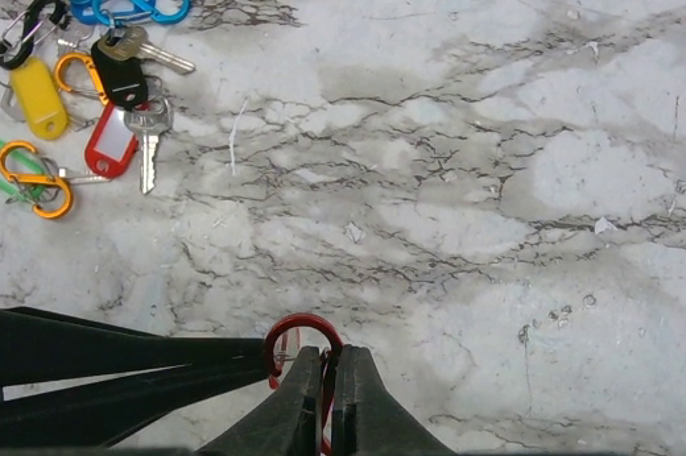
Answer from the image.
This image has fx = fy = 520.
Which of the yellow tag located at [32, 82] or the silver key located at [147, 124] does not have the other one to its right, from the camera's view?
the silver key
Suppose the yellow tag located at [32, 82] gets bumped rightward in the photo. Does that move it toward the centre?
yes
